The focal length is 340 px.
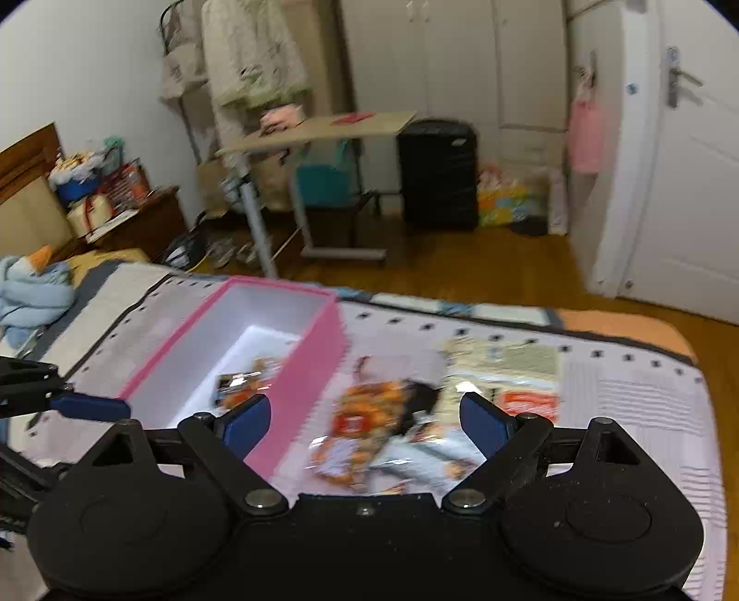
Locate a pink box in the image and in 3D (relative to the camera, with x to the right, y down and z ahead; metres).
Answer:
[319, 361], at (-0.056, 0.049, 0.433)

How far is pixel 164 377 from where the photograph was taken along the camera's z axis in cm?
42.4

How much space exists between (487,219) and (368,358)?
1.361m

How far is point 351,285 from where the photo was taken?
1355 mm

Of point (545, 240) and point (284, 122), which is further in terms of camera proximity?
point (545, 240)

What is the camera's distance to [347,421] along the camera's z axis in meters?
0.388

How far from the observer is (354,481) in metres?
0.337

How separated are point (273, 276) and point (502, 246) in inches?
39.78

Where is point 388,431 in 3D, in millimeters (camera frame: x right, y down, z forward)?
(26, 118, 365)

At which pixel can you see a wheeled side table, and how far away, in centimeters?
(319,130), 90.6 centimeters

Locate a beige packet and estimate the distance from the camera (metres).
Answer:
[504,365], 0.397 metres

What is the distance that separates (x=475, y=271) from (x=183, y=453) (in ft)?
4.556

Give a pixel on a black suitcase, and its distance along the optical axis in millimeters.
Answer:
(439, 176), 1405 millimeters

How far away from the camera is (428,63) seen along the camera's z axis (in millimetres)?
1215

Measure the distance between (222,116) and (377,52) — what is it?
73.9 centimetres

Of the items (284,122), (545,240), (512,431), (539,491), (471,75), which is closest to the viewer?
(539,491)

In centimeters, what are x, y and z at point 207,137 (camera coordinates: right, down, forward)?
(-88.1, -103.9, 160.2)

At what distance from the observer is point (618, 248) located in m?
0.999

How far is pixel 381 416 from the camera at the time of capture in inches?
14.54

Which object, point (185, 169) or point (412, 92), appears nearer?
point (412, 92)

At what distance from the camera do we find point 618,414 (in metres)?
0.347
